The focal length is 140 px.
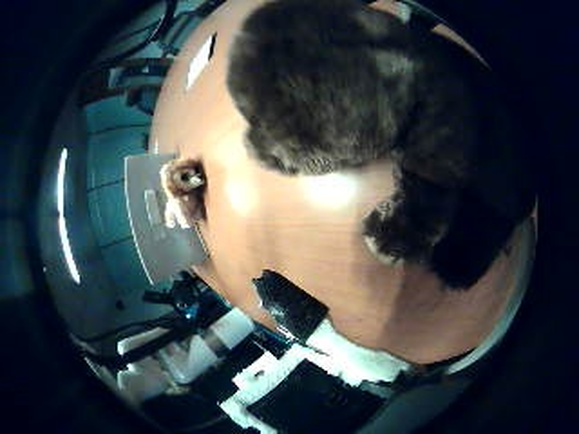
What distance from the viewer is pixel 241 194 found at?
0.18 m

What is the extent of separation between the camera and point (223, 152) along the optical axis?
0.18 metres

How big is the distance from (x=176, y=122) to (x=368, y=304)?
23.62 inches

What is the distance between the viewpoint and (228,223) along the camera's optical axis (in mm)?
216

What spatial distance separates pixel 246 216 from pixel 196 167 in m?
0.18

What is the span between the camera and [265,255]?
18.3 cm

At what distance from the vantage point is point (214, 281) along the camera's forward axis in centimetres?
36.1

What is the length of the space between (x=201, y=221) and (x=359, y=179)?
32.1cm

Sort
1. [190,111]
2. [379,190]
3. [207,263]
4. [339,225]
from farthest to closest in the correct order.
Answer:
[207,263] > [190,111] > [339,225] > [379,190]

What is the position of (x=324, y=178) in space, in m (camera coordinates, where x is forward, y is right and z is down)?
(0.113, 0.033, -0.030)

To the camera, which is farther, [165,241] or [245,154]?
[165,241]

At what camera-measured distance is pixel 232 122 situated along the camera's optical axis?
0.514ft

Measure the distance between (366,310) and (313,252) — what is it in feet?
0.30

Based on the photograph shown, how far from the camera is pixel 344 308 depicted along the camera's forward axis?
0.433 ft

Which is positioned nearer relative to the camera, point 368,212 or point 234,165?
point 368,212

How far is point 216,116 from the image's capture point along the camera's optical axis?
0.17 metres

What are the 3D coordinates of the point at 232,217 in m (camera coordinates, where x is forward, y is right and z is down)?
(0.205, -0.084, 0.007)

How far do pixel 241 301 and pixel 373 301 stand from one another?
11.47 inches

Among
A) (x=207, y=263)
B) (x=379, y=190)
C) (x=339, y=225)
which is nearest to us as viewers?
(x=379, y=190)

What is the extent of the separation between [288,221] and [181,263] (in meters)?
0.29

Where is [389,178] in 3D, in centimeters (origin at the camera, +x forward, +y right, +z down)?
(8.4, 7.7, -2.6)

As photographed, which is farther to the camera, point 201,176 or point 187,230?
point 187,230

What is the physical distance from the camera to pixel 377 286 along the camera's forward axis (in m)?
0.11
